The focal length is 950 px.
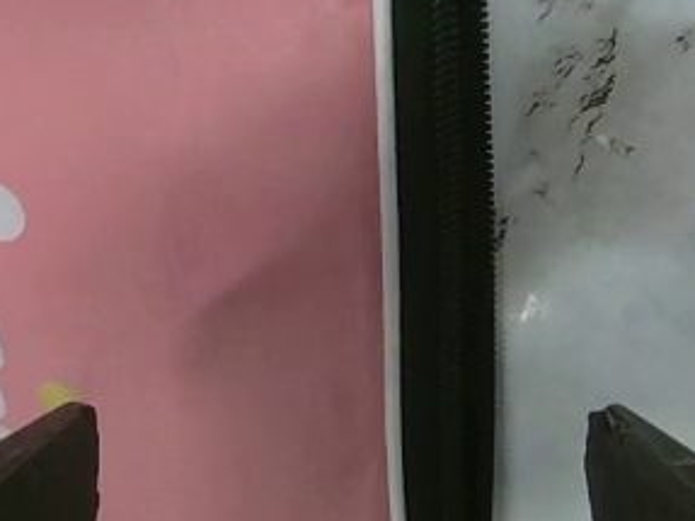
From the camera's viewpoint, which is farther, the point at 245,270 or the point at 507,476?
the point at 507,476

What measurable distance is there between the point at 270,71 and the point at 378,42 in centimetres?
1.8

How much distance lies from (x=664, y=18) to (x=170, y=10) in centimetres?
7.6

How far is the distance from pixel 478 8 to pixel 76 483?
95 millimetres

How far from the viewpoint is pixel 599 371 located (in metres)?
0.172

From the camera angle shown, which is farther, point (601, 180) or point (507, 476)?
point (507, 476)

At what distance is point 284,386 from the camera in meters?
0.168

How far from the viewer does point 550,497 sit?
0.185 meters

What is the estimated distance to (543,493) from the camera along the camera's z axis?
18.5cm

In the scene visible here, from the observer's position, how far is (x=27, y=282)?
170mm

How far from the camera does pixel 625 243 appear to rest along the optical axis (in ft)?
0.530

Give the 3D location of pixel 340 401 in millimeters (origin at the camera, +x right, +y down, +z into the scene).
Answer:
(-1, 25, 167)

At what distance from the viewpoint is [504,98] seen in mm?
158

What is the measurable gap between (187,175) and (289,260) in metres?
0.022

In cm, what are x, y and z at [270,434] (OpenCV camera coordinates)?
(-1.4, 3.2, 17.2)

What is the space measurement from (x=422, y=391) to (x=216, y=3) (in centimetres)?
7.2

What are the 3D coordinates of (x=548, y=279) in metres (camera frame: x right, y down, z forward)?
(0.036, 0.004, 0.168)

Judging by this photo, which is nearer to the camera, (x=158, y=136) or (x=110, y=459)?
(x=158, y=136)

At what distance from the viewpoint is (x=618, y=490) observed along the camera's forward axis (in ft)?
0.418

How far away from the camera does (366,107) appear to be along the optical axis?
14.8cm

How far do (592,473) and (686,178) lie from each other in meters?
0.051
